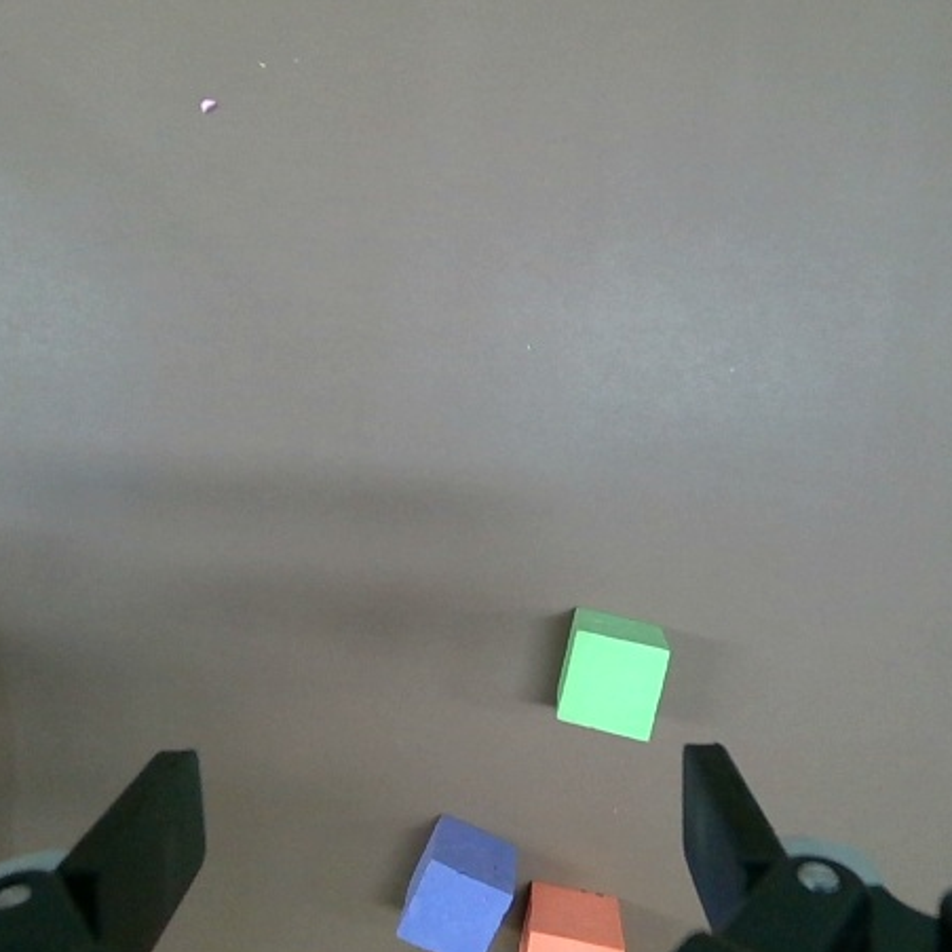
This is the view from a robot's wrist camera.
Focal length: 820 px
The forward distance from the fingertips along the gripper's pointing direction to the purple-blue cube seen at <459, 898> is 32.8cm.
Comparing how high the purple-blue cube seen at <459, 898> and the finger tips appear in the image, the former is lower.
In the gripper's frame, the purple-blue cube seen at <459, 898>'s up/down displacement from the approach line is 26.1cm down.
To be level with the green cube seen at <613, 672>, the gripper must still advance 33.3cm.
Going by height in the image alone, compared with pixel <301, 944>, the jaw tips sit higher.
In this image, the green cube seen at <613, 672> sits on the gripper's right.
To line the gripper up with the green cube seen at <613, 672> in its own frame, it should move 8.5cm right and 11.2cm down.
